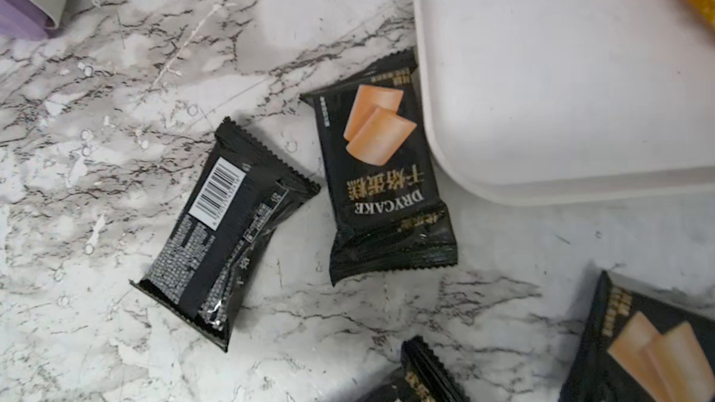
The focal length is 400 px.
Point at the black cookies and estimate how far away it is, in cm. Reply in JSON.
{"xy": [237, 233], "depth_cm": 17.6}
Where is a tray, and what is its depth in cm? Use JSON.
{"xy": [524, 57], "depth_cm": 17.5}
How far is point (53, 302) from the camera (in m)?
0.20
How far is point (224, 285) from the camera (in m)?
0.17
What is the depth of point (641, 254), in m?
0.16
